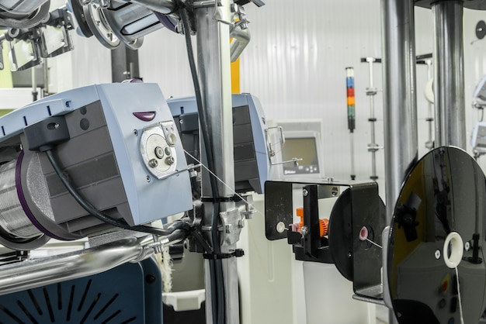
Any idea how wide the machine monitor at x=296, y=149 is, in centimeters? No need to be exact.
29
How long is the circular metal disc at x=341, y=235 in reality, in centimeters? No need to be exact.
14
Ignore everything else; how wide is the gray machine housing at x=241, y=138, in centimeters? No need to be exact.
18
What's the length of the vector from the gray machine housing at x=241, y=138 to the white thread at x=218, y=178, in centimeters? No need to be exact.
30
